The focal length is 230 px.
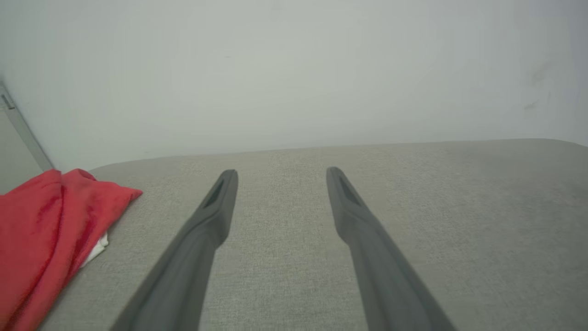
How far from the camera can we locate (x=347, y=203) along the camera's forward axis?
8.1 centimetres

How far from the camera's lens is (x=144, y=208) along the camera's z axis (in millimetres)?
296

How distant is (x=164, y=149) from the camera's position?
611mm

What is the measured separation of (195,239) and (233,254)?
0.175 m

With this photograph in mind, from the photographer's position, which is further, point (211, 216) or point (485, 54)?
point (485, 54)

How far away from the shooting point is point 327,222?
261 millimetres

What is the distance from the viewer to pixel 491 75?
577 mm

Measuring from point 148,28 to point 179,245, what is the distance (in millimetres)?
581

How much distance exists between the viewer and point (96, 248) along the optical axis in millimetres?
231

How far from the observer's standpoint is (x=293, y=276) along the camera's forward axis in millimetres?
205

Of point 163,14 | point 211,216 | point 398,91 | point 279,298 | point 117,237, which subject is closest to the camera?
point 211,216

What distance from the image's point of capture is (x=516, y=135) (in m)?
0.669

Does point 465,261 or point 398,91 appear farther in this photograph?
point 398,91

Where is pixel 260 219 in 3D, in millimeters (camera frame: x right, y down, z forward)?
(-39, 73, 269)

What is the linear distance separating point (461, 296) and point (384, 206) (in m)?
0.116

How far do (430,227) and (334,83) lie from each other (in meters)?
0.411

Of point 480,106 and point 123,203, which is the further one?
point 480,106

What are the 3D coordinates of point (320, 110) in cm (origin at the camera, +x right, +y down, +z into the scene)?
(7.3, -12.7, 58.8)

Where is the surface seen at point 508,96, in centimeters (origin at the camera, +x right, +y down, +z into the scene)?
(61.5, -17.8, 60.8)

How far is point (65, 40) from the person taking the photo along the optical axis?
0.466 meters

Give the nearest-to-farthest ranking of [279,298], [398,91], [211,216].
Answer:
[211,216] → [279,298] → [398,91]

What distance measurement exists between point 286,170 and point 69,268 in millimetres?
277

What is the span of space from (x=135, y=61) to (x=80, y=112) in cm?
21.2
